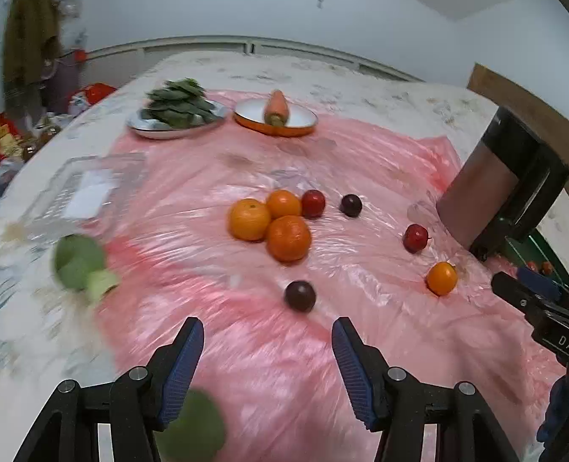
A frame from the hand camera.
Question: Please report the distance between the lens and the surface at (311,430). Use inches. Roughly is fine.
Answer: The surface at (311,430) sits about 5 inches away.

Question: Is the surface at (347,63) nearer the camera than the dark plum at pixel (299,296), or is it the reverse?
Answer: Should be the dark plum at pixel (299,296).

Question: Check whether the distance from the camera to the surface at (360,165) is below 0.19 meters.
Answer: No

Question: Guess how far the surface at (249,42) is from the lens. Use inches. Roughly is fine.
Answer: 60 inches from the camera.

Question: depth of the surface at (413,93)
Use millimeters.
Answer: 1055 millimeters.

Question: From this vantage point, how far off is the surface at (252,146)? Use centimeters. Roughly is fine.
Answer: The camera is 38 centimeters from the surface at (252,146).

